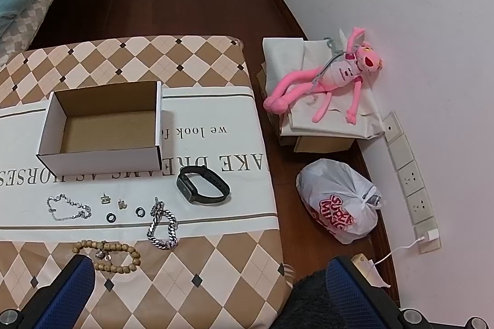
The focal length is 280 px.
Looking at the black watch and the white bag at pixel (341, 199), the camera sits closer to the black watch.
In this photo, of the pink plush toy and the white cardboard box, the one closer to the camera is the white cardboard box.
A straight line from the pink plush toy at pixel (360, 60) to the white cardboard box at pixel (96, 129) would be 769 millimeters long.
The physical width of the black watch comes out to 75 millimeters.
